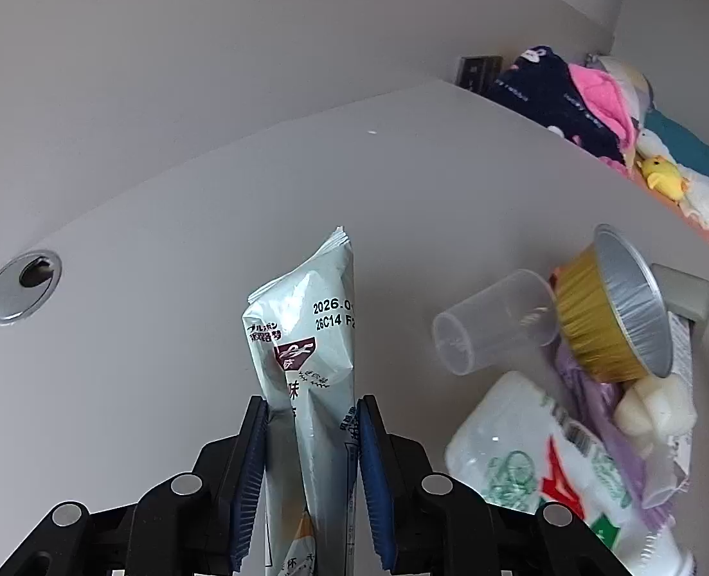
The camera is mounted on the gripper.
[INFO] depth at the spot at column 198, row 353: 18.3cm
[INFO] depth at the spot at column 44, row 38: 14.8cm
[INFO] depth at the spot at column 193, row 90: 26.4cm
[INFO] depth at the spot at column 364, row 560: 12.9cm
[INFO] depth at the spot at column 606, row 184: 39.8cm
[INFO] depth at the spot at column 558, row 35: 88.4cm
